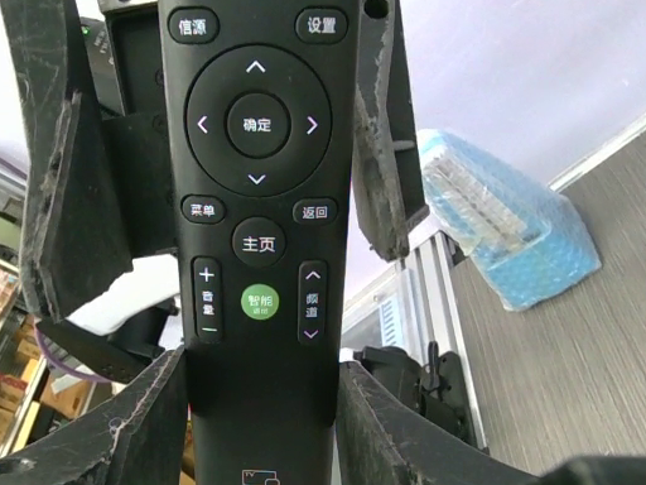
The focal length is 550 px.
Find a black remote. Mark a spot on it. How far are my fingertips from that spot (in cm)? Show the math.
Where the fingertips would meet: at (263, 363), depth: about 14.9 cm
Black remote: at (258, 52), depth: about 10.5 cm
Forward = object depth - fingertip depth = 10.5 - 14.9 = -4.4 cm
Right of the fingertips: about 0.0 cm
Down from the fingertips: about -6.5 cm
Straight-line distance = sqrt(forward^2 + right^2 + down^2) = sqrt((-4.4)^2 + 0.0^2 + (-6.5)^2) = 7.8 cm
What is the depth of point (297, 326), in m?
0.128
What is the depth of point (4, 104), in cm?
68.7
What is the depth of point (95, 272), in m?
0.145
